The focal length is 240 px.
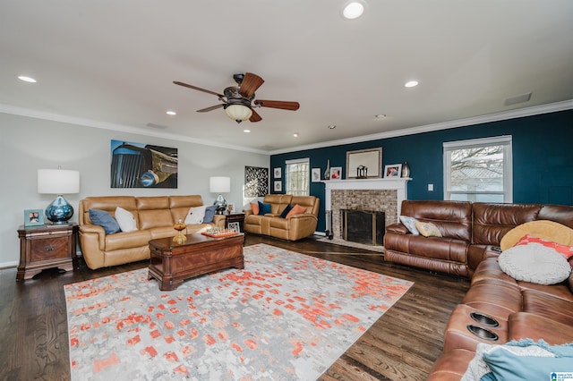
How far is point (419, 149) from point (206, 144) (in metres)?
4.70

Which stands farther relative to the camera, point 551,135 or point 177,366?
point 551,135

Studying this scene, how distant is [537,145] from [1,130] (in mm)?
7833

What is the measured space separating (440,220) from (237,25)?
12.5 ft

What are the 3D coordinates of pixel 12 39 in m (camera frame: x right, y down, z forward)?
(-2.24, -1.23, 1.93)

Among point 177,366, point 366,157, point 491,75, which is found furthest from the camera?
point 366,157

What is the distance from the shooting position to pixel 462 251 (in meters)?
3.07

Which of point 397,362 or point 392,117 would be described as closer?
point 397,362

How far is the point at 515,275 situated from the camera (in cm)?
192

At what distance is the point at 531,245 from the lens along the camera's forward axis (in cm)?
202

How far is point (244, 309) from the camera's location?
226 centimetres

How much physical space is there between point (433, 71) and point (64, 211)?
16.9ft

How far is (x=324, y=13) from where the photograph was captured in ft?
5.42

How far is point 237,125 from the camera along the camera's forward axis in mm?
4480

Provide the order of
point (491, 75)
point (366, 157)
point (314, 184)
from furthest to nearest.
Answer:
point (314, 184)
point (366, 157)
point (491, 75)

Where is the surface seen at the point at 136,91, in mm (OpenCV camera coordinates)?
(-1861, -1228, 2930)

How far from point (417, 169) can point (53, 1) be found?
5182 millimetres

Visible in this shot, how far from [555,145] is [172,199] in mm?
6390

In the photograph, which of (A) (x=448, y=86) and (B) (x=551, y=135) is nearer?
(A) (x=448, y=86)

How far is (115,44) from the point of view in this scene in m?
2.00

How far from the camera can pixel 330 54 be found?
2.13 m

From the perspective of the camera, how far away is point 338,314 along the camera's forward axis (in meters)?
2.18

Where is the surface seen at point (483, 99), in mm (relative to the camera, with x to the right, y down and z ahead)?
(2657, -1223, 3178)
